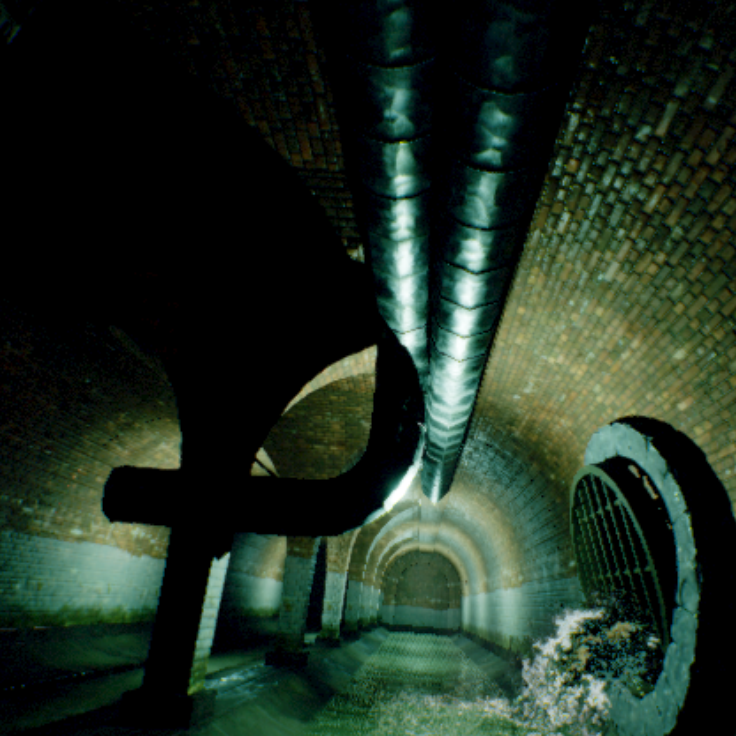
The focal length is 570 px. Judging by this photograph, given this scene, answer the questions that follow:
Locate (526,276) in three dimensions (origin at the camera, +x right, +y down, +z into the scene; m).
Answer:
(1.61, -0.91, 5.67)

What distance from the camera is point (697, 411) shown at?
4872 mm

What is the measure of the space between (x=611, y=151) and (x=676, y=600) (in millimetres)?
3812

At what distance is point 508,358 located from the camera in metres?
7.37

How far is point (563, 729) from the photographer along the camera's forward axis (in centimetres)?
677

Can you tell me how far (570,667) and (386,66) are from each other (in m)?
9.23

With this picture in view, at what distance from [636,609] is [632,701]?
919mm

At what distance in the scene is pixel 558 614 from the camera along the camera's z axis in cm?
981

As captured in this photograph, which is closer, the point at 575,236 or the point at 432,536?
the point at 575,236

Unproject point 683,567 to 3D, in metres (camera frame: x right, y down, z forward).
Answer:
(2.78, 1.74, 4.64)

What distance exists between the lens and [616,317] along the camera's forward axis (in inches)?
211

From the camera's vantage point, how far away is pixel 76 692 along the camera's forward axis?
28.1ft

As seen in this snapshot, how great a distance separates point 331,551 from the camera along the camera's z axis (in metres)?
14.9

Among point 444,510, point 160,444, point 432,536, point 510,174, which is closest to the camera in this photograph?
point 510,174

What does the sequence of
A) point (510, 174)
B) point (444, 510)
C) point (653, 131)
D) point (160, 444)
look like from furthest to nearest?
point (444, 510) → point (160, 444) → point (653, 131) → point (510, 174)

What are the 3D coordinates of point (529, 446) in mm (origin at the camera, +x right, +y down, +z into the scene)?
(2815, 1363, 9509)

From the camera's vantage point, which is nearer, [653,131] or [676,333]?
[653,131]

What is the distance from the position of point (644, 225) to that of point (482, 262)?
57.6 inches

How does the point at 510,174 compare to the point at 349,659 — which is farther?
the point at 349,659

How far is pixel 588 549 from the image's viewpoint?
683 centimetres

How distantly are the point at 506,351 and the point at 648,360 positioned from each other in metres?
2.11

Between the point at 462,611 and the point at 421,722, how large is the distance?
24.2 meters

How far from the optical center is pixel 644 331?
5.14 metres
